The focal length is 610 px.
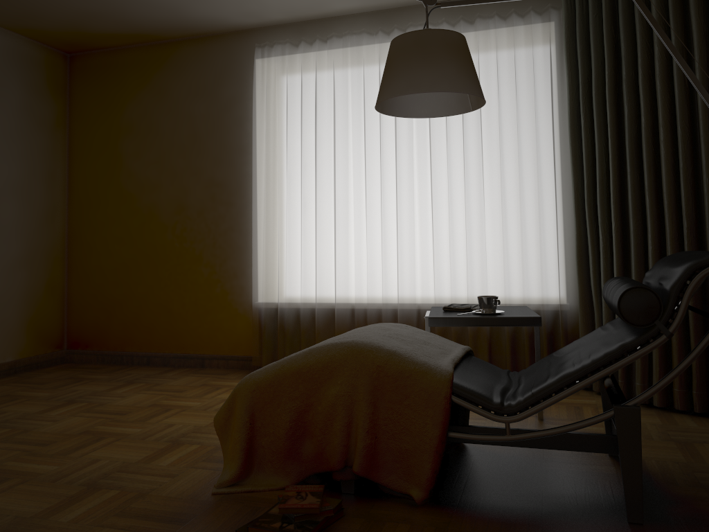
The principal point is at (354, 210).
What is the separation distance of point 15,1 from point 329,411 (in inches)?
136

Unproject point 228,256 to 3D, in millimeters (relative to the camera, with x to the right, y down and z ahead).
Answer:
(-913, 332, 4442)

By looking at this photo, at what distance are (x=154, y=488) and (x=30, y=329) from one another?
114 inches

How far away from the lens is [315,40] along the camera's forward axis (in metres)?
4.25

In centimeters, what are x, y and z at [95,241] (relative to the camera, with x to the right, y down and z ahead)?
(-203, 24, 480)

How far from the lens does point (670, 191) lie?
304cm

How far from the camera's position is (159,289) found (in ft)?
15.1

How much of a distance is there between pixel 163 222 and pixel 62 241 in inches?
35.8

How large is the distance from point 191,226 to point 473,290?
2125 millimetres

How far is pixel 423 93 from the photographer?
271 centimetres

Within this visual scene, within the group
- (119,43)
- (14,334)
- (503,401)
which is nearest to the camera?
(503,401)

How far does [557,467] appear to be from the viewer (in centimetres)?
229

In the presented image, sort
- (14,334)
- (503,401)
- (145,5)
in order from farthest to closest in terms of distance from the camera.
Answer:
(14,334)
(145,5)
(503,401)

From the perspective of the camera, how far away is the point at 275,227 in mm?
4275

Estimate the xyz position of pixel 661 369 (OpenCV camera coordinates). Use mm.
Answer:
(1528, 789, 3044)

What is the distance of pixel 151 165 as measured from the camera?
4.69 metres

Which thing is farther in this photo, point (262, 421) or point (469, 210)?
point (469, 210)

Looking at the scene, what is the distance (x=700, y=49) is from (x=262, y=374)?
251cm

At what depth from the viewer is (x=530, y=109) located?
3790 mm

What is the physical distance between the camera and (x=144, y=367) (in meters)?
4.52

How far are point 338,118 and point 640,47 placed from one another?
1875mm

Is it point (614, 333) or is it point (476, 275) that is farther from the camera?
point (476, 275)

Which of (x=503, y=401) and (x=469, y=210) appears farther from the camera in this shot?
(x=469, y=210)
